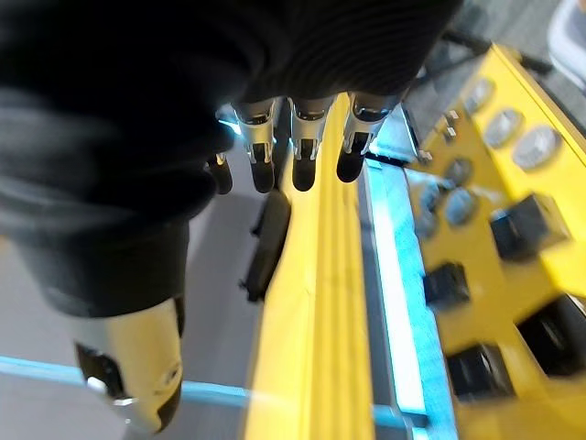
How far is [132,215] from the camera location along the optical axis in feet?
0.202

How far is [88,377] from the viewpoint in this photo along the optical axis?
10.2cm

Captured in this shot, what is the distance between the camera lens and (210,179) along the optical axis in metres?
0.071

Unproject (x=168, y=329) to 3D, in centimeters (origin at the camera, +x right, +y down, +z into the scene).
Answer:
(-4.0, 3.4, 9.5)

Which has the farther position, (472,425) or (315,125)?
(472,425)

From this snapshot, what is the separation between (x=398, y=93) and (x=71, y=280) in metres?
0.106

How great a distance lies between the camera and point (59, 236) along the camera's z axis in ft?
0.200

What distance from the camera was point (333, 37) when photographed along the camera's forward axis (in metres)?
0.063

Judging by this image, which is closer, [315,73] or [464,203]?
[315,73]

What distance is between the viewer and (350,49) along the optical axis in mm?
66

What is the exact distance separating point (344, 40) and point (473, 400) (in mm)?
707

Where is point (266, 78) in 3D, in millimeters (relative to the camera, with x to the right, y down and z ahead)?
(-5, -40, 72)

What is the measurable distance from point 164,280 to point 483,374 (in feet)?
2.187

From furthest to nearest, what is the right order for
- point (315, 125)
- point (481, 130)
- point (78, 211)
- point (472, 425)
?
point (481, 130)
point (472, 425)
point (315, 125)
point (78, 211)

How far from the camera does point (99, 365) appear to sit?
0.308 feet

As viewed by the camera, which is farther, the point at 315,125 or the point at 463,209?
the point at 463,209

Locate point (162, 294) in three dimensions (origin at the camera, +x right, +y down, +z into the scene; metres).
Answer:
(-0.037, 0.020, 0.083)

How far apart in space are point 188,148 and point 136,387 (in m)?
0.097

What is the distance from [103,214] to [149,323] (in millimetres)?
44

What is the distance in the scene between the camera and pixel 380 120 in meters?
0.114

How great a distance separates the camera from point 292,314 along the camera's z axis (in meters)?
0.362

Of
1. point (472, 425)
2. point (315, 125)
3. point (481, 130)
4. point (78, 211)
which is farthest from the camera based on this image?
point (481, 130)

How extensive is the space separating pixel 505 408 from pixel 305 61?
67.2cm
